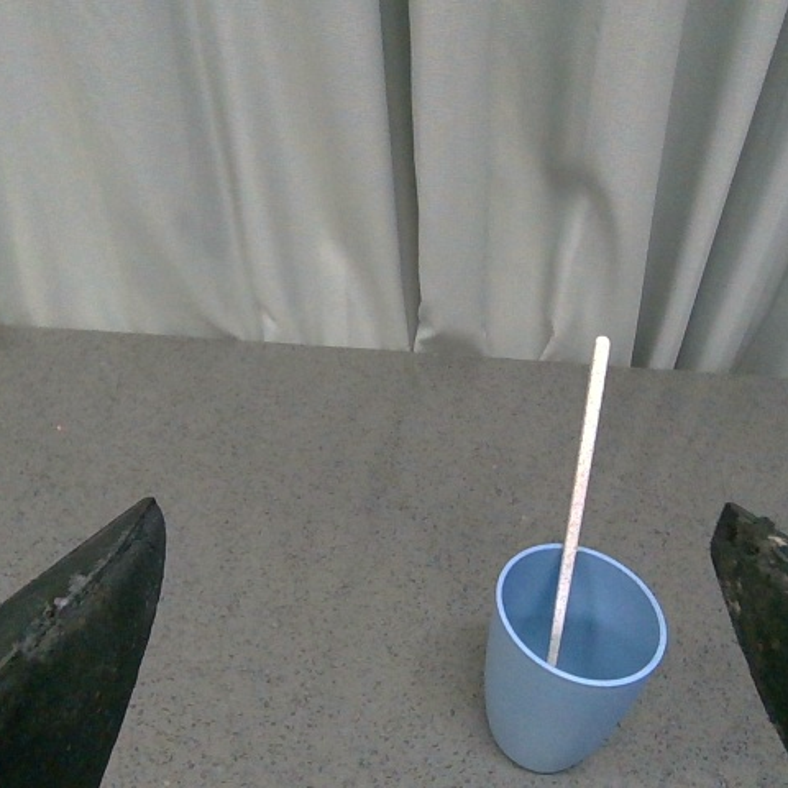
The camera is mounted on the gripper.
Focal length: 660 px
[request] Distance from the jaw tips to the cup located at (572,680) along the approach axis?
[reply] 4.0 inches
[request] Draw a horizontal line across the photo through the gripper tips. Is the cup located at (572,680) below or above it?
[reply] below
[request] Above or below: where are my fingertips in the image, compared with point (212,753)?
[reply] above
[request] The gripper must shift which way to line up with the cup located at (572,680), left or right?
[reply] right
